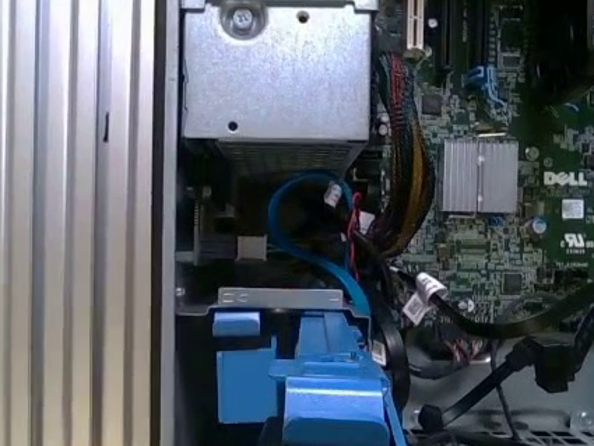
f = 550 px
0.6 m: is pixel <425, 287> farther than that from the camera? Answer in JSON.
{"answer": false}
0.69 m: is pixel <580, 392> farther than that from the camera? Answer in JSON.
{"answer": false}
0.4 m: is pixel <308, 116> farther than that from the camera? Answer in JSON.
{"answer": false}
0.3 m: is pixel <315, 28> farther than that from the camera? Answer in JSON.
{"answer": false}
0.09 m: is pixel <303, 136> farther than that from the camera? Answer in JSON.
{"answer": true}
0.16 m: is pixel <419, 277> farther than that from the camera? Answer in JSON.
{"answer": true}
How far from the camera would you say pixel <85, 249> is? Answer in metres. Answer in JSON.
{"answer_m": 0.344}
